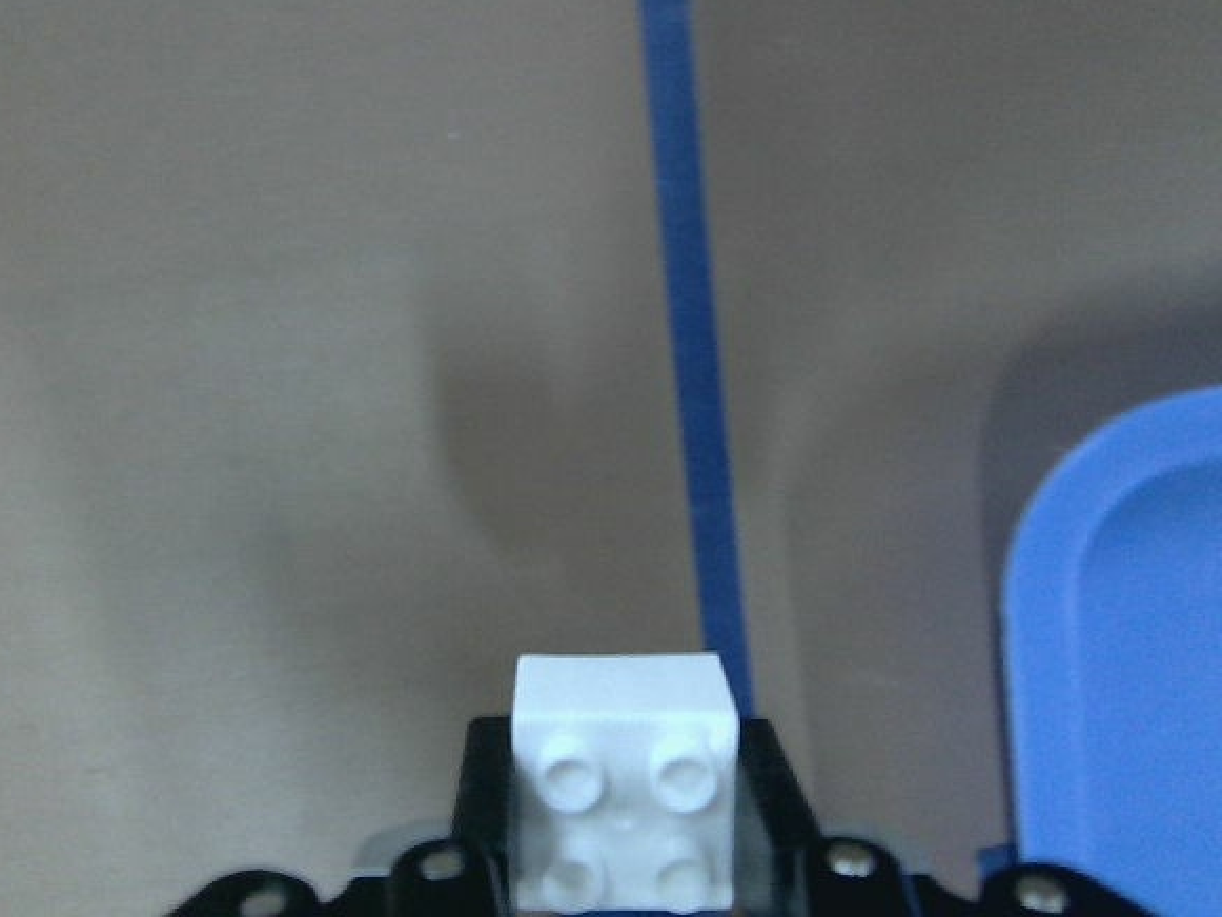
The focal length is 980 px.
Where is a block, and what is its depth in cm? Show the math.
Pixel: (621, 739)
Edges: (518, 783), (735, 783)
Size in the image = 735 - 518 = 217 px
Actual size ≈ 2.9 cm
Depth = focal length × actual size / size in the image = 980 × 2.9 / 217 = 13.1 cm
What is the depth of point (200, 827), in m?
0.235
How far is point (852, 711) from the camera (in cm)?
23.0
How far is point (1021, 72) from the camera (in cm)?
20.3
